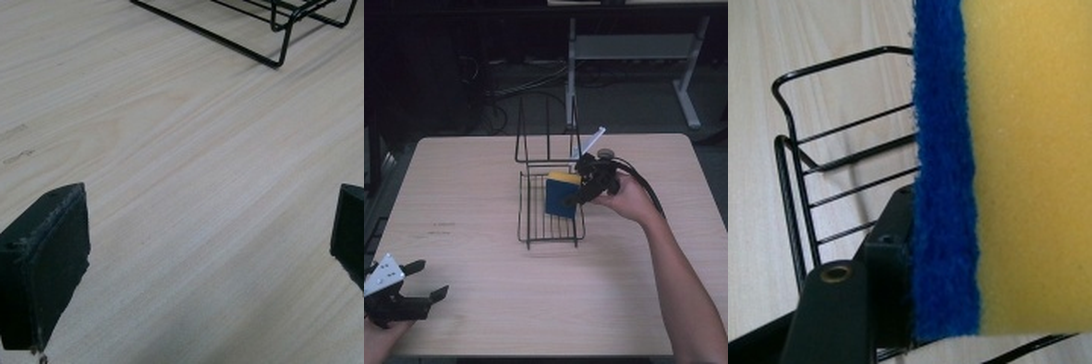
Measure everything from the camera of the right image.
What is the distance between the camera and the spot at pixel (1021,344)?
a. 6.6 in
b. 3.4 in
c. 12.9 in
a. 6.6 in
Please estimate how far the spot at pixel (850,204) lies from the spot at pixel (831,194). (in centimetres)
1.3 cm
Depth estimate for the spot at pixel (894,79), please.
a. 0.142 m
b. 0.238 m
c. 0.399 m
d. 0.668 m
b. 0.238 m
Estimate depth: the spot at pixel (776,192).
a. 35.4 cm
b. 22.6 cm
b. 22.6 cm
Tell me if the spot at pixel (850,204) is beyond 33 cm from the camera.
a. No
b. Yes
a. No
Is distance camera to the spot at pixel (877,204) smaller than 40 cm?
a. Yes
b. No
a. Yes
